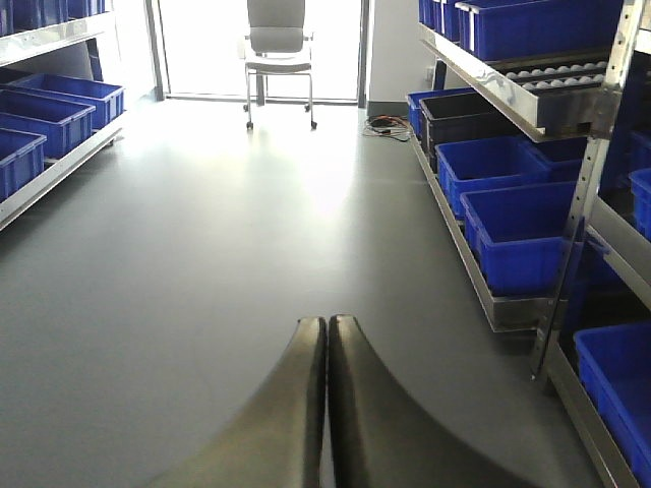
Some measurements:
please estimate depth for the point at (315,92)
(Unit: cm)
425.3 cm

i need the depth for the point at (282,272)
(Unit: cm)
189.4 cm

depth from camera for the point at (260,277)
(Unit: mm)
1867 mm

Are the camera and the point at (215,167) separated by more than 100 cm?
Yes

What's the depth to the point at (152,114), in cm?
401.5 cm

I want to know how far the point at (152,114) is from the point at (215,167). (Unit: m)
1.435 m

